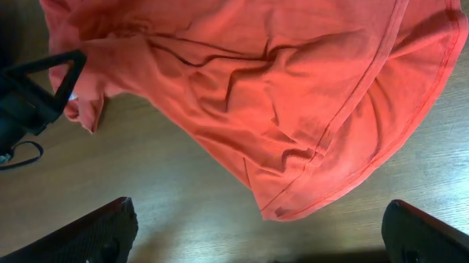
Input: From the camera, how far is the whole T-shirt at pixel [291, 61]? Round it.
Output: Roughly 14 inches.
